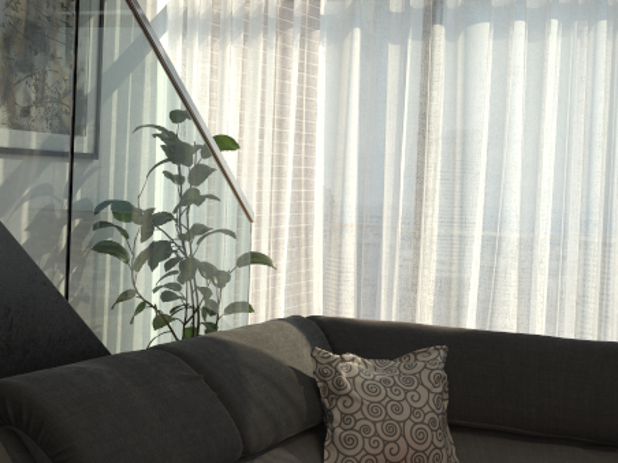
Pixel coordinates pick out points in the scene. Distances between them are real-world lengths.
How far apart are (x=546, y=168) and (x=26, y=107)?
2878 millimetres

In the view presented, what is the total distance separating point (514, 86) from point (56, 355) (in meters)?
2.88

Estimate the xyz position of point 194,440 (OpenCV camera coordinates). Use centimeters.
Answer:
(-24, 43, 252)

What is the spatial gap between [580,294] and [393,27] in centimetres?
131

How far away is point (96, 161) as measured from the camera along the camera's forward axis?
2.86 m

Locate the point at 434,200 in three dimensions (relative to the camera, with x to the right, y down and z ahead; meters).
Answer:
(0.51, -0.13, 5.03)

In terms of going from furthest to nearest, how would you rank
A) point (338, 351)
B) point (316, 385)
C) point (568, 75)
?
point (568, 75)
point (338, 351)
point (316, 385)

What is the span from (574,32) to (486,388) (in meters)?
2.12

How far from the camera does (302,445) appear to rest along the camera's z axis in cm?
311

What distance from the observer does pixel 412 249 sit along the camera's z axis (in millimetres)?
5080

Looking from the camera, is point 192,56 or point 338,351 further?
point 192,56

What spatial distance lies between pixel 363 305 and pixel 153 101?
2286 mm

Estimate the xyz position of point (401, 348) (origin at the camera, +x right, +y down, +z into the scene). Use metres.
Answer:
(0.26, 0.33, 3.45)

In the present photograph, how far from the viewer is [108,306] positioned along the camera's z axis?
2.96m

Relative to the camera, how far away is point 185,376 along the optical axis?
2.67 m

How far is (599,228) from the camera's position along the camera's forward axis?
4.78 meters

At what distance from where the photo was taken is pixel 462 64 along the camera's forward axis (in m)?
5.04

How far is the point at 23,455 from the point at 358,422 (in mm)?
1122

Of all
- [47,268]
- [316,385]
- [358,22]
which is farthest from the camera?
[358,22]

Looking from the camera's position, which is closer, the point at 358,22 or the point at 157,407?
the point at 157,407

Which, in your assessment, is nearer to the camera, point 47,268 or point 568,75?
point 47,268

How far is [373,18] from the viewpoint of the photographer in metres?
5.17

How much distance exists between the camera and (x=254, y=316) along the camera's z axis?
540cm
